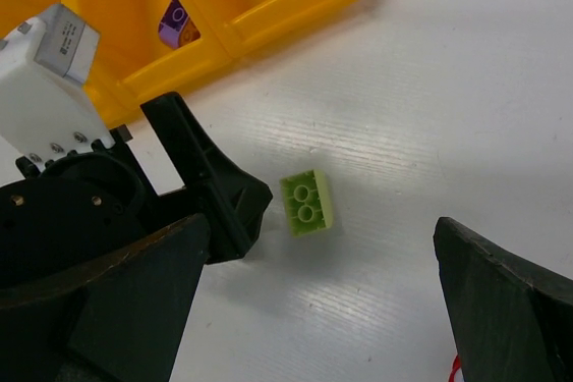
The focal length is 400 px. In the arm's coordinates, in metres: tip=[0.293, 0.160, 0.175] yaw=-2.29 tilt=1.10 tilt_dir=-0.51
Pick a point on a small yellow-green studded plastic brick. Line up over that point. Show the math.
Small yellow-green studded plastic brick: at (306, 195)
Going straight down, the gripper lands at: (412, 237)
Error right in the image ≈ -0.078 m
Error up in the image ≈ 0.033 m
Image right, in the arm's axes = (cos(yaw), sin(yaw)) = (cos(-2.29), sin(-2.29)) = (-0.659, -0.752)
Image up, in the arm's axes = (-sin(yaw), cos(yaw)) = (0.752, -0.659)
Move = error right * image right + error up * image up = -0.078 * (-0.659, -0.752) + 0.033 * (0.752, -0.659) = (0.076, 0.037) m
Target = tip + move = (0.293, 0.160) + (0.076, 0.037) = (0.369, 0.197) m
Length of the move = sqrt(0.076^2 + 0.037^2) = 0.085 m
Lined up already (within 0.02 m)? 0.085 >= 0.02, so no
